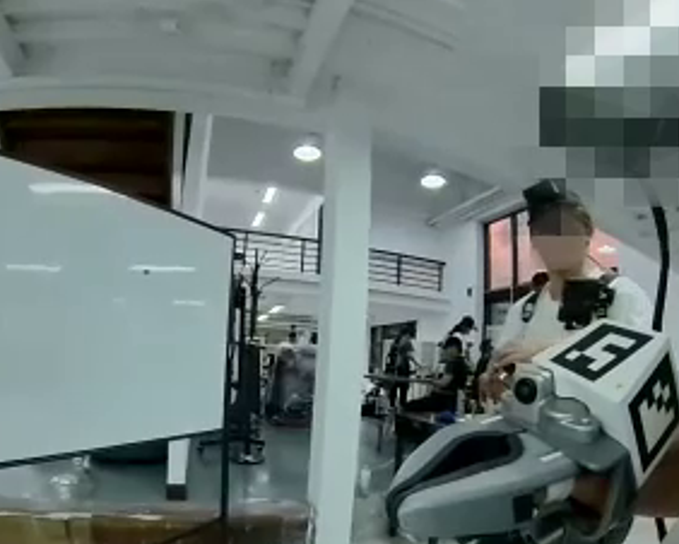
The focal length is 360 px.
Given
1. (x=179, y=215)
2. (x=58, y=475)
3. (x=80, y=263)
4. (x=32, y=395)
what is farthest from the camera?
(x=58, y=475)

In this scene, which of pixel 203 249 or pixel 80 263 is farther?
pixel 203 249

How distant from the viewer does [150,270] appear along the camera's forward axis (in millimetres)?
1233

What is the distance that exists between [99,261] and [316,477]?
5.248 ft

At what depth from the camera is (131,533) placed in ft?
4.417

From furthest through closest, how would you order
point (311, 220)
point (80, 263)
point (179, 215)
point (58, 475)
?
point (311, 220) > point (58, 475) > point (179, 215) > point (80, 263)

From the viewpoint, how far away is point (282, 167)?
20.724 ft

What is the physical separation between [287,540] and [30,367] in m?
1.636

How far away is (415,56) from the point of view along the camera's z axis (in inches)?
82.93

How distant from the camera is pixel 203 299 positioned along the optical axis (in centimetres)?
144.6

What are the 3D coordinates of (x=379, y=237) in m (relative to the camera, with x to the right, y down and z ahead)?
(0.804, -0.718, 7.618)

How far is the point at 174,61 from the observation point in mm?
1967

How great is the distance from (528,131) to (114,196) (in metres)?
2.740

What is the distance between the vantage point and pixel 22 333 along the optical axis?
2.594 feet

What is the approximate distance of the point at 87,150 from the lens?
235.9 centimetres

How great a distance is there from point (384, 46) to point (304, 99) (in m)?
0.540

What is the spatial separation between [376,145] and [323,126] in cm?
39.4

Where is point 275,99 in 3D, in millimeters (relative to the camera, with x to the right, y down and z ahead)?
(-351, -1034, 2153)

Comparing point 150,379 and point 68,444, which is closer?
point 68,444

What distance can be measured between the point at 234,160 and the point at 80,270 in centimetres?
525.9

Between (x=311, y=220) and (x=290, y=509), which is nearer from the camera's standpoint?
(x=290, y=509)

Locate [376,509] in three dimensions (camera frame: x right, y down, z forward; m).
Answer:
(0.327, 1.728, 2.314)

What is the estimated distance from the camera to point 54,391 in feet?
2.755
